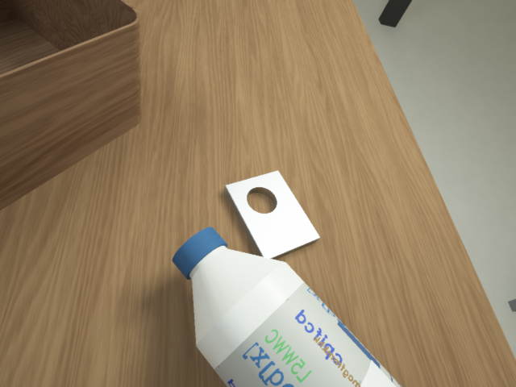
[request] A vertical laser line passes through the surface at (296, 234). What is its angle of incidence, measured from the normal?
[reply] around 0 deg
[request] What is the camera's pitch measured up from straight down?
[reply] around 37 deg
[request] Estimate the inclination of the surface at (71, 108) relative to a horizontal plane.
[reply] around 90 deg
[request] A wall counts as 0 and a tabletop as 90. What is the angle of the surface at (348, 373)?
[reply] around 84 deg
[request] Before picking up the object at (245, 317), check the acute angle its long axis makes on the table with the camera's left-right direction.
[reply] around 46 deg
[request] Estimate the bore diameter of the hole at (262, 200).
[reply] around 24 millimeters
